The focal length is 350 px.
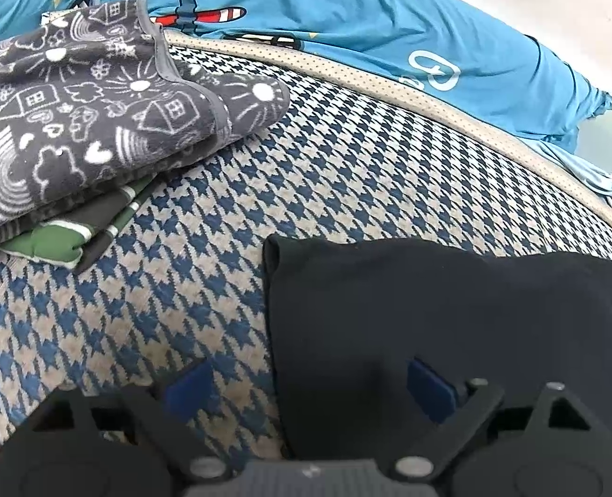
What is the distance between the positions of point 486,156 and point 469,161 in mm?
49

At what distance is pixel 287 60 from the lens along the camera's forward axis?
42.5 cm

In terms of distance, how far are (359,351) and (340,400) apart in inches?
1.23

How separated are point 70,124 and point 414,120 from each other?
1.240 feet

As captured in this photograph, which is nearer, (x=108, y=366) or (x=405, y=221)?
(x=108, y=366)

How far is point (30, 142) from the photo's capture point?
0.14 m

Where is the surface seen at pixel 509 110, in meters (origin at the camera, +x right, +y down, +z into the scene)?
(0.289, -0.206, 0.415)

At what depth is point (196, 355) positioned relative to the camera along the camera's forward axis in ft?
0.57

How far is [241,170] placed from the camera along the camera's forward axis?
11.14 inches

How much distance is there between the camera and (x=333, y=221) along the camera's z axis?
27.0cm

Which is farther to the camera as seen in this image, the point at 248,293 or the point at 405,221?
the point at 405,221

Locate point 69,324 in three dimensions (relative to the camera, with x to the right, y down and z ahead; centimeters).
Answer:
(-13.6, 4.0, 16.4)

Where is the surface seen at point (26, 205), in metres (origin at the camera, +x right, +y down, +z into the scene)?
(-0.150, -0.028, 0.143)

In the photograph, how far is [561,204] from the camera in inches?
15.13

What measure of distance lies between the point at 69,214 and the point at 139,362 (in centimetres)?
10.7

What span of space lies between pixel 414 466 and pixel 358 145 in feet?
1.05

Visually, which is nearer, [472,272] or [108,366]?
[108,366]

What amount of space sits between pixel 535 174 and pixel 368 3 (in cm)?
33.4

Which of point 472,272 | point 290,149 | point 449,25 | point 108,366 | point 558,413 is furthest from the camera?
point 449,25

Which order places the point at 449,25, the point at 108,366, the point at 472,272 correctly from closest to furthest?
1. the point at 108,366
2. the point at 472,272
3. the point at 449,25

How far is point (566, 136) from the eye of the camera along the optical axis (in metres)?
0.40

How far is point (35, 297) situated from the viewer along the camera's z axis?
0.545 feet

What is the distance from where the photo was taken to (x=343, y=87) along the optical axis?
435 mm
